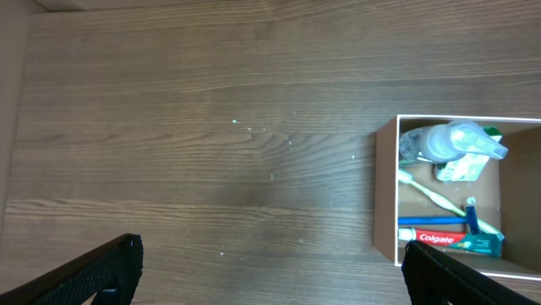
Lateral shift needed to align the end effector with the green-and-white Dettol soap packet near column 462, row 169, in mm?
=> 275 mm to the right
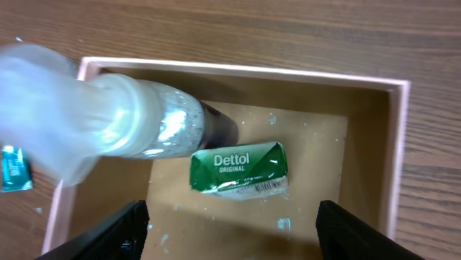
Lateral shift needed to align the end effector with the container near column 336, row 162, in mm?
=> 95 mm to the right
